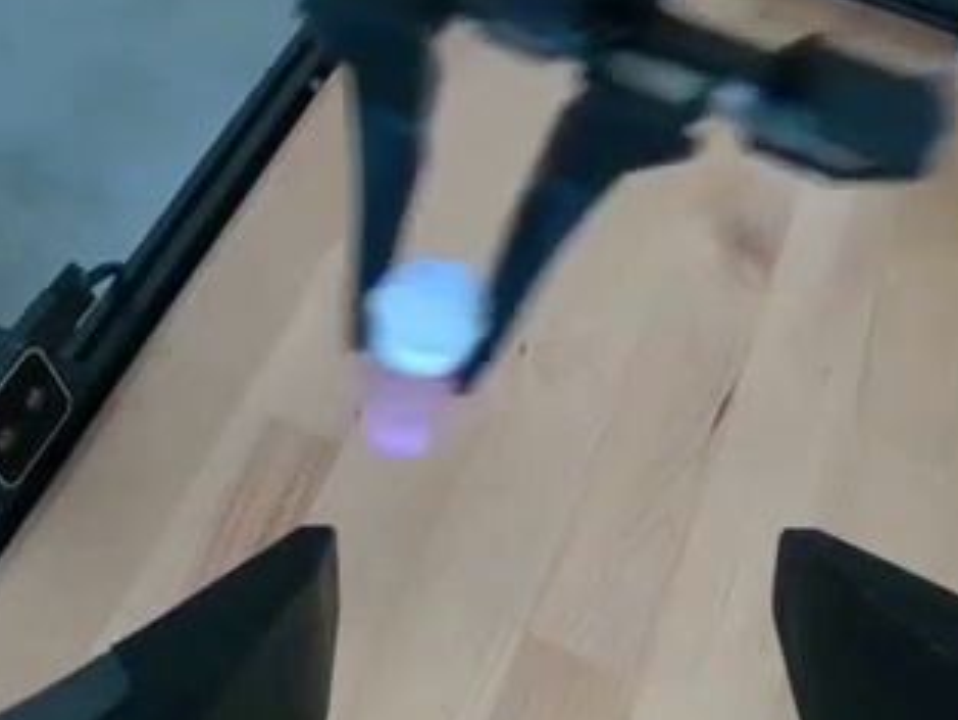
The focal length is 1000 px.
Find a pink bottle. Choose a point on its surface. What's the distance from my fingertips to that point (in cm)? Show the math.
Where the fingertips would meet: at (560, 584), depth ≈ 10.9 cm
Pink bottle: at (426, 301), depth ≈ 22.8 cm
Ahead = object depth - fingertip depth = 22.8 - 10.9 = 11.9 cm
Right of the fingertips ≈ -1.9 cm
Down from the fingertips ≈ -4.4 cm
Distance = sqrt(ahead^2 + right^2 + down^2) = sqrt(11.9^2 + (-1.9)^2 + (-4.4)^2) = 12.8 cm
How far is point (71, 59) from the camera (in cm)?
155.6
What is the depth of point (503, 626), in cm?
37.3
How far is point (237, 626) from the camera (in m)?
0.081
